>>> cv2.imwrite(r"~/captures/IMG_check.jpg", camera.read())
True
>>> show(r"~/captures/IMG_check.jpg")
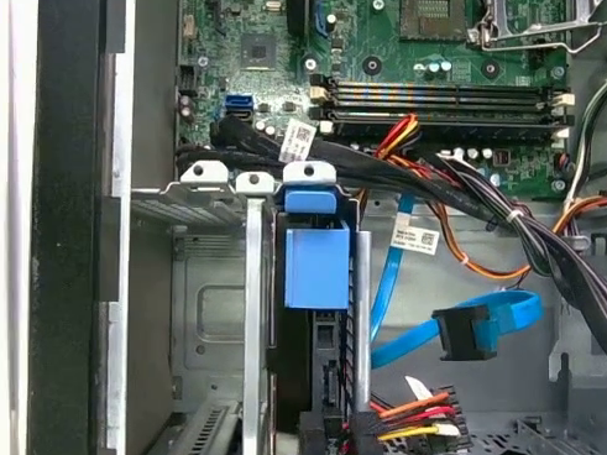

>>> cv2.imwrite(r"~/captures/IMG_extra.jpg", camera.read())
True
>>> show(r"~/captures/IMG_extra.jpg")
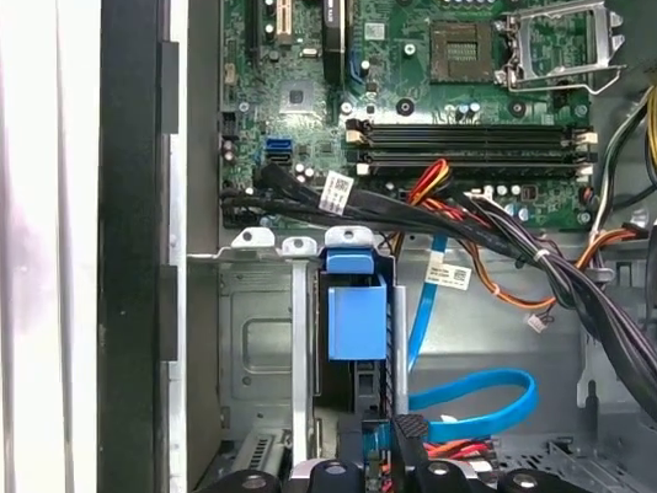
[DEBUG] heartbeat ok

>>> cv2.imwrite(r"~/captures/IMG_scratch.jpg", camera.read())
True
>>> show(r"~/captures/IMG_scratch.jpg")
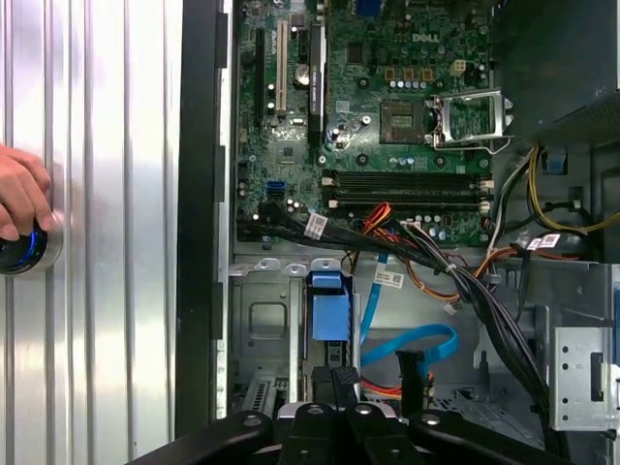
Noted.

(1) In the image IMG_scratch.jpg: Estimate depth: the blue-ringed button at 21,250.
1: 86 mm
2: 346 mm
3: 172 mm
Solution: 2
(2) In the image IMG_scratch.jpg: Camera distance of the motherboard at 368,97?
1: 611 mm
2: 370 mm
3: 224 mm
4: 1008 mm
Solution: 2
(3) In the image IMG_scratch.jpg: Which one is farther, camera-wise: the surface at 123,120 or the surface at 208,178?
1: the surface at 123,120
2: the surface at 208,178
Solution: 1
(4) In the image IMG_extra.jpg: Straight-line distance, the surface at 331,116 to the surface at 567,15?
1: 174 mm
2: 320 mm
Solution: 1
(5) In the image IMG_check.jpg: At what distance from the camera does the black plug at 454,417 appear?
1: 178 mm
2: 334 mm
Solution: 1
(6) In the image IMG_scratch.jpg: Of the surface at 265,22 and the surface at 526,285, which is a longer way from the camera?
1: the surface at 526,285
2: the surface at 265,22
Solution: 2
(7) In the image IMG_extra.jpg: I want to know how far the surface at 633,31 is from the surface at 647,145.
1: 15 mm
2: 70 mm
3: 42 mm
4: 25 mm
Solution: 2
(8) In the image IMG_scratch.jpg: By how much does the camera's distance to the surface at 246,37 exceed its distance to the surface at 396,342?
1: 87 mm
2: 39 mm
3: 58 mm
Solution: 1
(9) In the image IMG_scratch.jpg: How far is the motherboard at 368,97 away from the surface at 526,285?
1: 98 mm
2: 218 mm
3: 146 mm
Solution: 2
